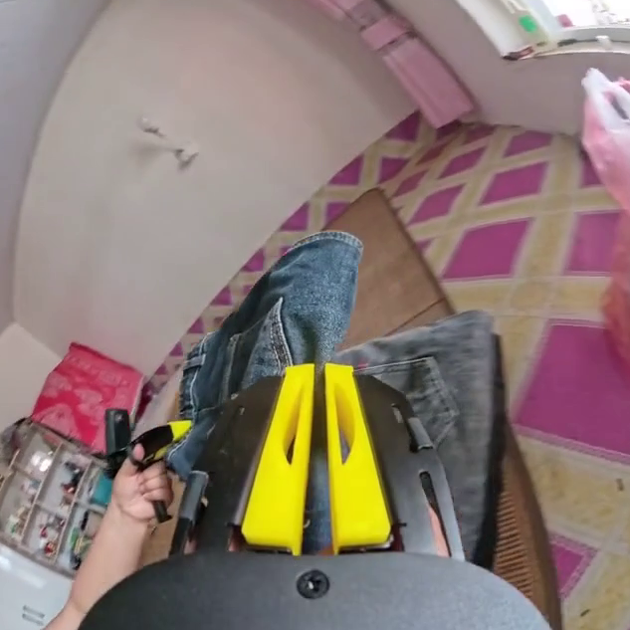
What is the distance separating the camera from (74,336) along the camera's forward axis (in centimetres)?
239.9

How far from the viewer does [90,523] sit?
1.709 m

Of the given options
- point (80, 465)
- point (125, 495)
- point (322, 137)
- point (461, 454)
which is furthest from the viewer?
point (80, 465)

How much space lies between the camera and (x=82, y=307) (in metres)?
2.183

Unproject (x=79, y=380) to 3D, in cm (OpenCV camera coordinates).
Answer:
(-241.6, 54.1, 226.5)

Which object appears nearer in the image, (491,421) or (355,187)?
(491,421)

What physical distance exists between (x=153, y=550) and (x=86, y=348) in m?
2.617

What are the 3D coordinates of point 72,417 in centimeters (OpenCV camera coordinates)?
(-236.5, 85.0, 202.6)

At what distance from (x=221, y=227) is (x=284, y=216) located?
41.7 cm

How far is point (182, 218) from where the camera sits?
1.723m

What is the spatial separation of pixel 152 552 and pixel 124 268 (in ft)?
6.452

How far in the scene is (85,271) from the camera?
196.0 cm

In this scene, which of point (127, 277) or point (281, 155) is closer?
point (281, 155)

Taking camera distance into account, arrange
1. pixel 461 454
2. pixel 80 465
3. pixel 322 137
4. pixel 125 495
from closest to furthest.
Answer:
pixel 461 454, pixel 125 495, pixel 322 137, pixel 80 465

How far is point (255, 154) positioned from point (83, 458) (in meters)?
3.044

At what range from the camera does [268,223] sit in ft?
5.605

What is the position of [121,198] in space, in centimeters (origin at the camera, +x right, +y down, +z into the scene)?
(-129.3, -84.5, 162.8)

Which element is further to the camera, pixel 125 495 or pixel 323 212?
pixel 323 212

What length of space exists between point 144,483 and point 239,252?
1688 mm

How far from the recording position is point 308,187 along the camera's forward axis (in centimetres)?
155.6

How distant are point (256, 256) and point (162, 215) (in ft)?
2.305

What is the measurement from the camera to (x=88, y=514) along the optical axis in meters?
1.766

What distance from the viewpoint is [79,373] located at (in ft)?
7.565
